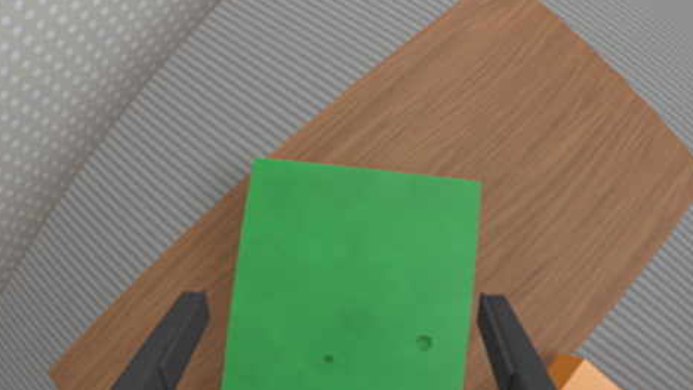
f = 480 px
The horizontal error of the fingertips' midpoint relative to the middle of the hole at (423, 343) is 5.0 centimeters.
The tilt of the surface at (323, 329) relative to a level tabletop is 0°.
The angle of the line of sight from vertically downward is 14°.
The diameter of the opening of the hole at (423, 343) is 1.1 centimeters.
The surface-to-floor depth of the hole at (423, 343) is 0.4 centimeters.
